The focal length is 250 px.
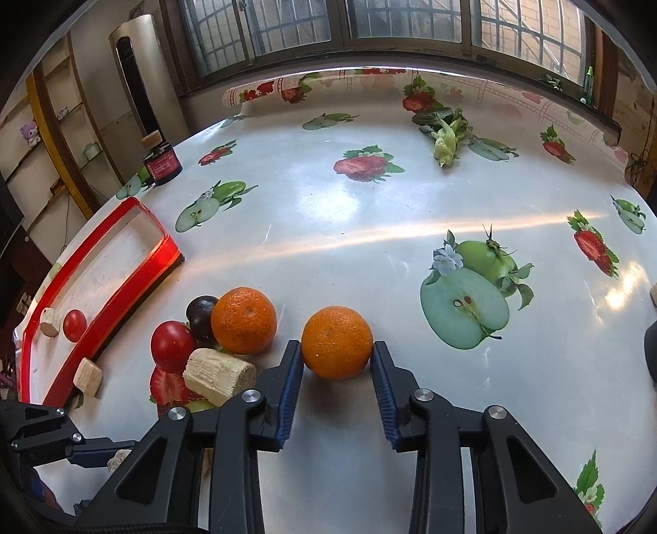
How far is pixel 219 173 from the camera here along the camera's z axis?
0.295 m

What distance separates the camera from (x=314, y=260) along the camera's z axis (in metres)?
0.174

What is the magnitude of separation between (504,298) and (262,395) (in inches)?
5.89

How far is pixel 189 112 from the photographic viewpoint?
143.3 cm

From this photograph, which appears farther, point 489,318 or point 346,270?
point 346,270

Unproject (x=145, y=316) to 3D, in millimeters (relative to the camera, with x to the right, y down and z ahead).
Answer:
(-156, 27, 164)

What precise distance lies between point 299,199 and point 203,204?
121 millimetres

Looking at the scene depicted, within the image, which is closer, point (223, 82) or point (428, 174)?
point (428, 174)

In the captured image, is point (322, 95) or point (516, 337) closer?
point (516, 337)

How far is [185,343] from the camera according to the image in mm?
123

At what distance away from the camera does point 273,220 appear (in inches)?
8.20

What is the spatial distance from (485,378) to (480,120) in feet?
1.385

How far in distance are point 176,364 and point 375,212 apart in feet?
0.589

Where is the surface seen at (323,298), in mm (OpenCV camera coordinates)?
(-7, 9, 155)

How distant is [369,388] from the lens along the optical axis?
11.9 cm

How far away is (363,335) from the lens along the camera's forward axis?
0.112 meters

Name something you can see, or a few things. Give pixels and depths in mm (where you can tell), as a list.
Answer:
- pale chunk (49,323)
- table (370,214): 197 mm

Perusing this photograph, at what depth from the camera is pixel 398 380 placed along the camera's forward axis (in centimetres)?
8.7
